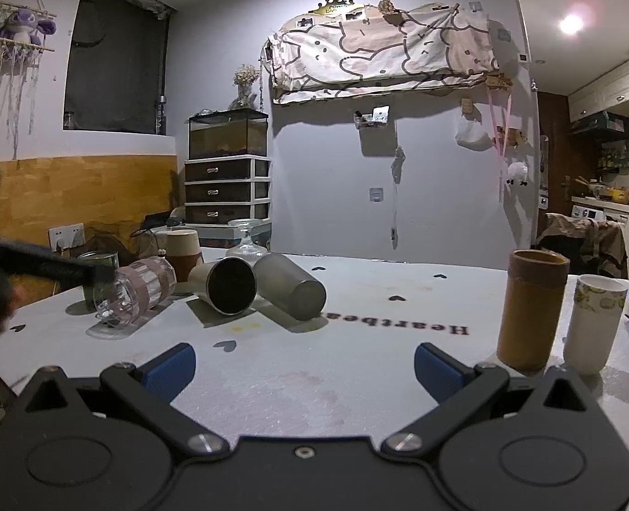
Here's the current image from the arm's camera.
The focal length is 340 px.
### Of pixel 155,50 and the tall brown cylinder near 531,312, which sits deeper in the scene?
pixel 155,50

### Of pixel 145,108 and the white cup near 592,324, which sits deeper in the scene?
pixel 145,108

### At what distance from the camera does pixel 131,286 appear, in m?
0.405

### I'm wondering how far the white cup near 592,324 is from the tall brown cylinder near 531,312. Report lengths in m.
0.073

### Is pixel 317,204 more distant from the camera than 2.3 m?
No.

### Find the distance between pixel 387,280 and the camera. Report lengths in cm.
62.8

